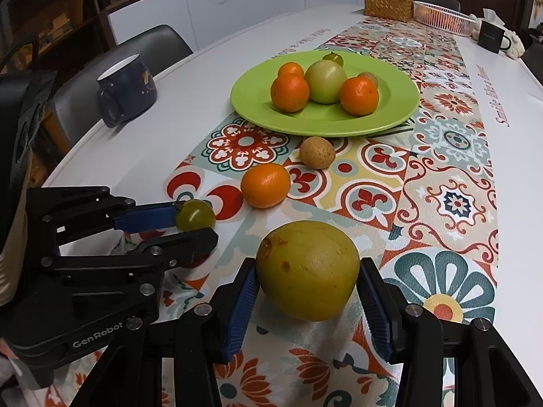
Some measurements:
- If the robot picked up the yellow fruit at (307, 263) and carried it to the green plate at (314, 120), would that object end up farther from the camera or closer to it than where it started?
= farther
- Is the yellow fruit at (307, 263) narrow enough for a 9 cm grip?
= yes
- With respect to the picture, does the yellow fruit at (307, 263) head down or up to reach the green plate at (314, 120)?
= up
